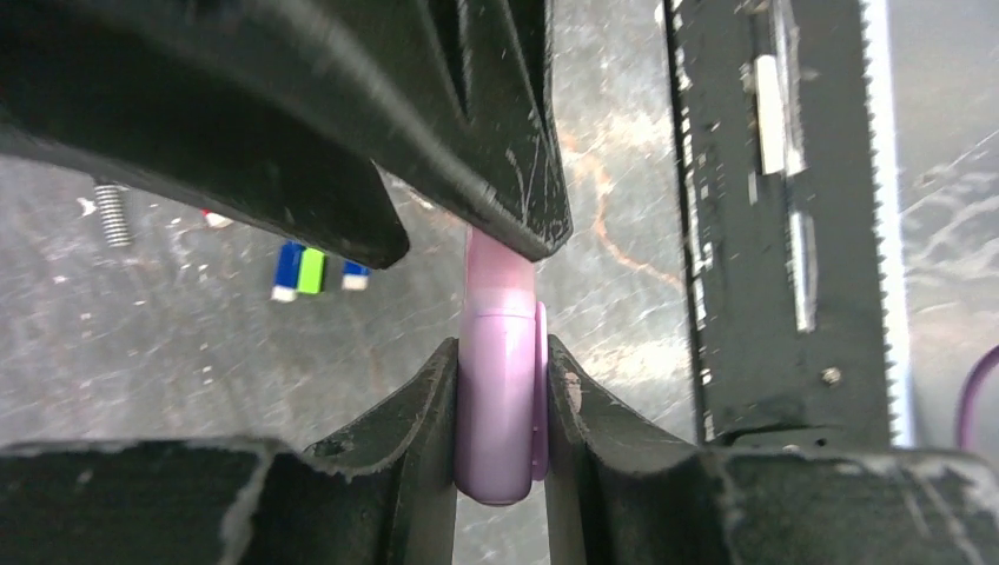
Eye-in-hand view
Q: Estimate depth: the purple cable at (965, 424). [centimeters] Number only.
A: 31.1
